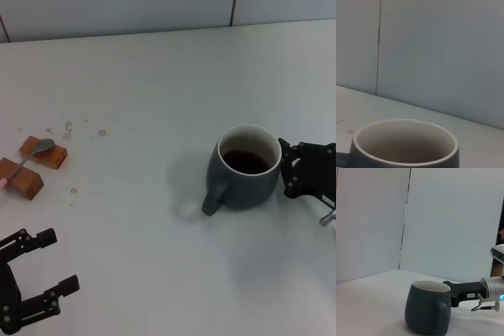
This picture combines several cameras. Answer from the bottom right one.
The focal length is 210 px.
1. How far are the spot at pixel (465,208) and the spot at pixel (473,193) from each other (mm)? Number only.
64
2. How far off is the spot at pixel (350,251) from whoever took this picture (mm)? Number only.
674
3. i need the depth for the spot at pixel (395,255)
Give it in mm. Number only.
939
4. How far into the scene is the spot at pixel (495,279), counting from the camera (mm)? Number only.
490
5. Please compute the straight-line distance between the spot at pixel (364,238) and the spot at pixel (495,279). Give it in mm. Number only.
445
6. Give the range difference of the spot at pixel (465,208) relative to the spot at pixel (364,238). Give it in mm. Number only.
139
